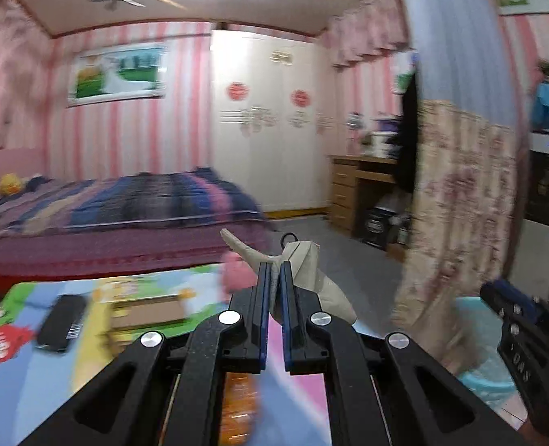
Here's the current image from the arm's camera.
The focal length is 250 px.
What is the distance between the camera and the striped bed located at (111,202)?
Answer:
1.10 meters
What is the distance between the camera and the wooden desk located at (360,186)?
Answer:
2.10 meters
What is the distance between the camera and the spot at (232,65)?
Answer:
2.27 meters
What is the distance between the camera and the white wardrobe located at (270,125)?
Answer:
2.59 meters
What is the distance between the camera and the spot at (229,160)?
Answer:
2.52 meters
